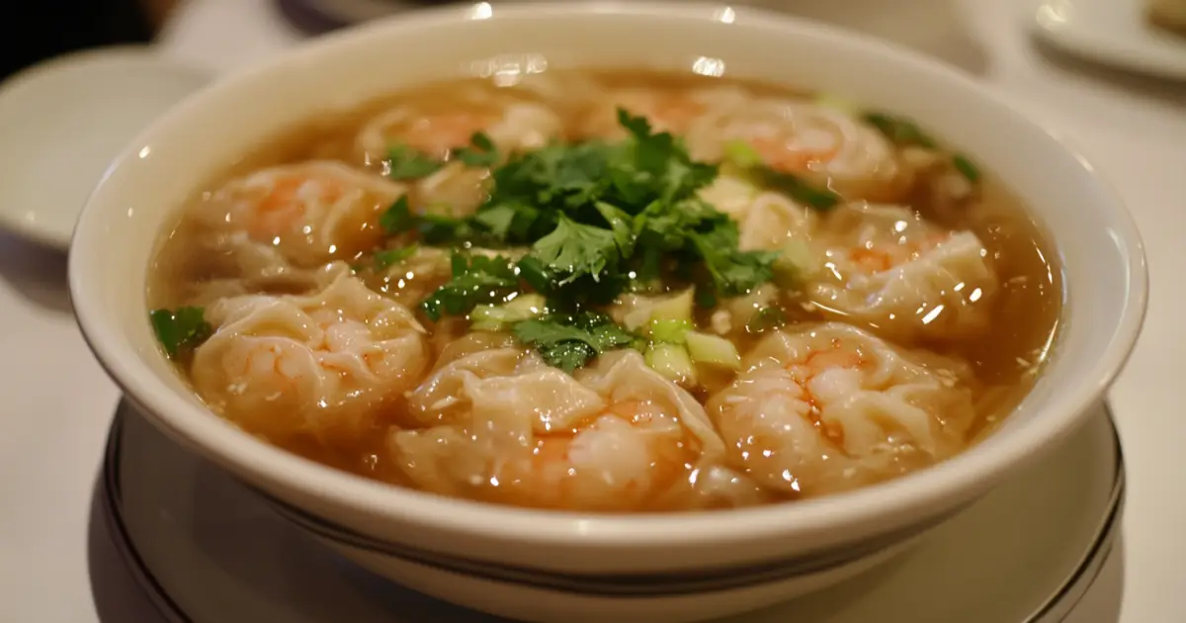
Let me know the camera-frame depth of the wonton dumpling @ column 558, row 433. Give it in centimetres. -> 19.4 centimetres
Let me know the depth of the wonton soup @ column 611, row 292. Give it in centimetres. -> 22.1 centimetres
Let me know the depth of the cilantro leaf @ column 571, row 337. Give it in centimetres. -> 21.3 centimetres
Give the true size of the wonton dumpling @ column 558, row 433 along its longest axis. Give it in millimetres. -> 56 millimetres
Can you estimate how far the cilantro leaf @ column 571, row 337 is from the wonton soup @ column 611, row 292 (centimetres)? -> 1.3 centimetres
